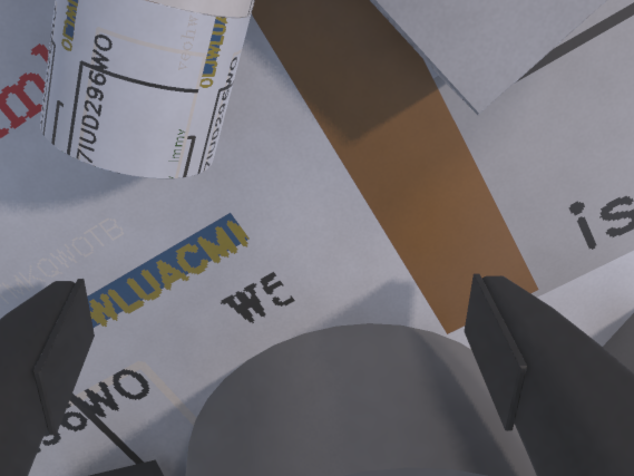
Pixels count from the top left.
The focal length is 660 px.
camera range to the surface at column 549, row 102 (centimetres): 14.7
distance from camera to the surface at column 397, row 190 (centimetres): 15.4
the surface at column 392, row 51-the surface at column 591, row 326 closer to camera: surface at column 392, row 51
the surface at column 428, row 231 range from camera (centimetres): 16.0
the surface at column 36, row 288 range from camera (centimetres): 15.7
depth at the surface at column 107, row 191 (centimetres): 14.7
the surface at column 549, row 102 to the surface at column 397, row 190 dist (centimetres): 3.8
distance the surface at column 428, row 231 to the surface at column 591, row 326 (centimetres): 5.5
